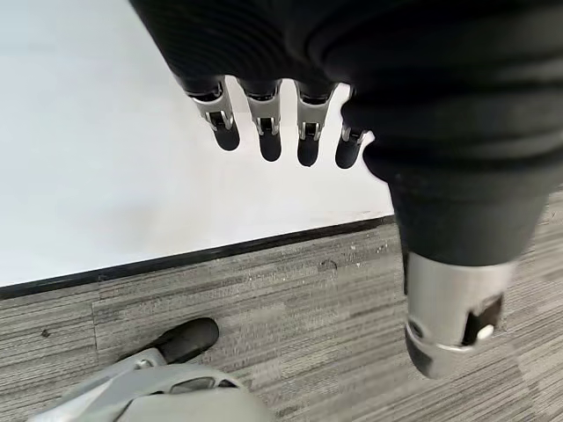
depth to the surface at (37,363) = 43.9 cm
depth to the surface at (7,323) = 44.2 cm
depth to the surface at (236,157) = 20.7 cm
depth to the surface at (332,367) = 53.7 cm
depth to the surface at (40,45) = 10.6 cm
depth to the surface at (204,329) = 48.9 cm
